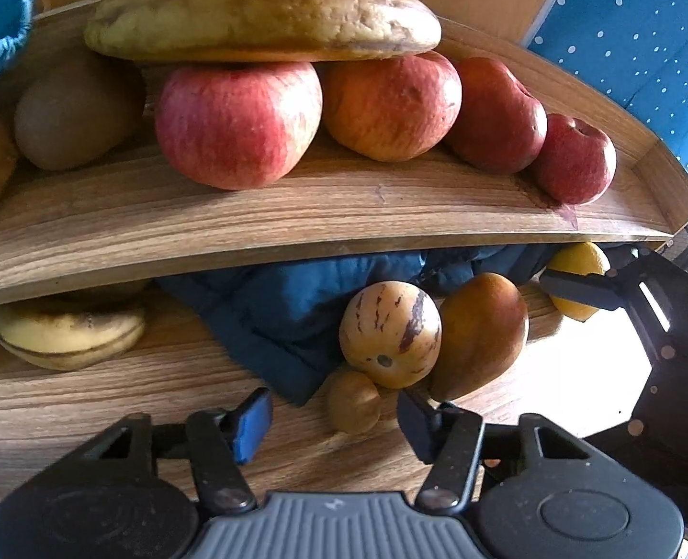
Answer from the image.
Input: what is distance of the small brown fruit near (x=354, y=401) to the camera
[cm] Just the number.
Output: 15.1
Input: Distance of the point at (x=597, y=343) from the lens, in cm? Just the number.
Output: 24.8
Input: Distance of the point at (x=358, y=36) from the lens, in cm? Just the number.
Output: 8.8
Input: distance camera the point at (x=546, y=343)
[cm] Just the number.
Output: 23.0
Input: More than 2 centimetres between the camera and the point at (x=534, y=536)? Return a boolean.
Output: True
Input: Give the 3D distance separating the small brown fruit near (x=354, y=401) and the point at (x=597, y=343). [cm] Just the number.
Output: 23.8
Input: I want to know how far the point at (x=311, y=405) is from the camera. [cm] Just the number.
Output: 16.6
